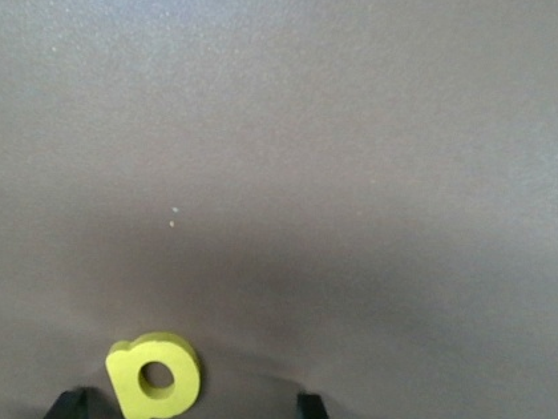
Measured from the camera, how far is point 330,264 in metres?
0.15

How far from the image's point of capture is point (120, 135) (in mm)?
139

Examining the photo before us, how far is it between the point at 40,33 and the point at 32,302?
75 mm

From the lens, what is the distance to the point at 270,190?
14.5 cm

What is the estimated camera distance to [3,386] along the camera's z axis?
146 millimetres

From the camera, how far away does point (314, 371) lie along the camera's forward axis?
154 mm

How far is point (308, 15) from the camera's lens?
0.14 metres

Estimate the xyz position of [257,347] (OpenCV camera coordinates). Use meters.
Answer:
(-0.007, 0.041, 0.151)

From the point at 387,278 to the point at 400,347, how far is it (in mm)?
22

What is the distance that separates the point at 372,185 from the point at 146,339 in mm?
78

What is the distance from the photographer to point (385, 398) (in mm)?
157

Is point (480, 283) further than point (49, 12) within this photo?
Yes

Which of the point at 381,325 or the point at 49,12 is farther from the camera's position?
the point at 381,325

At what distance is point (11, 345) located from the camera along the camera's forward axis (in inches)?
5.69

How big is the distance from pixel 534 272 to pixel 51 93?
0.15 m

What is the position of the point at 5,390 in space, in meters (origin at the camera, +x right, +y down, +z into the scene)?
(-0.083, 0.055, 0.146)

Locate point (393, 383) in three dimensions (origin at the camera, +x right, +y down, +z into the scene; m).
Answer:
(0.034, 0.053, 0.157)

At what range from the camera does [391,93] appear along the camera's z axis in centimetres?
14.5

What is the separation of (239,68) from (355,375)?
0.10m

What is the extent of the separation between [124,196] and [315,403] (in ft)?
0.26
